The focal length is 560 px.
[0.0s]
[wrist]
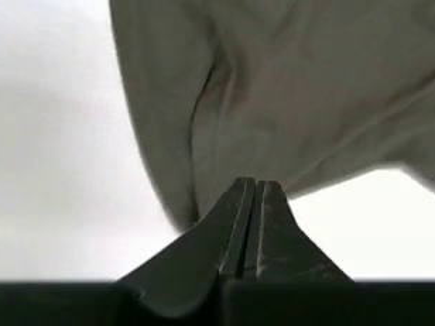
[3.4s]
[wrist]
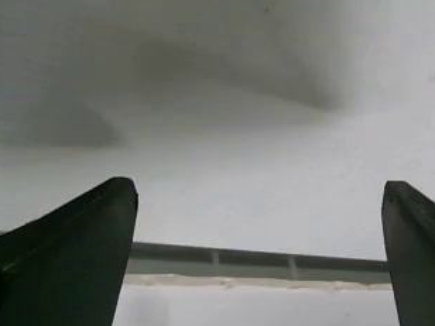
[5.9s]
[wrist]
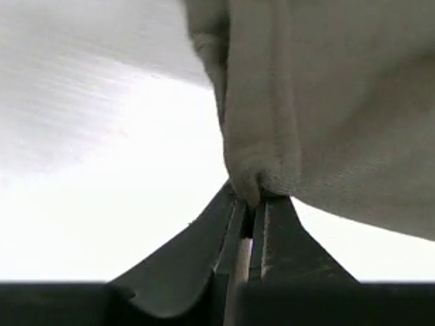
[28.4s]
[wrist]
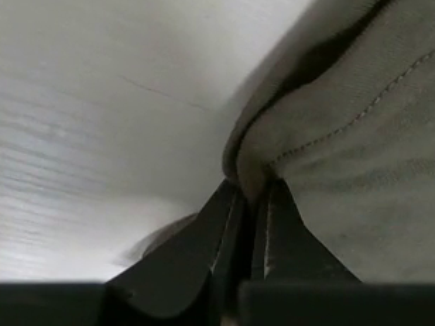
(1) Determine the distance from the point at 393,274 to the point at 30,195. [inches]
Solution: 4.4
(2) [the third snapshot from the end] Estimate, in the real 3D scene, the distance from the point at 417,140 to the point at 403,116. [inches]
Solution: 0.8
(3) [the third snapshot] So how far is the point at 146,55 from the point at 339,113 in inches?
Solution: 3.8
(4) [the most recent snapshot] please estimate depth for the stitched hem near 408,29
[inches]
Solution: 4.2
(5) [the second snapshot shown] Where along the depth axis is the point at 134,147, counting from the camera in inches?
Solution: 6.6
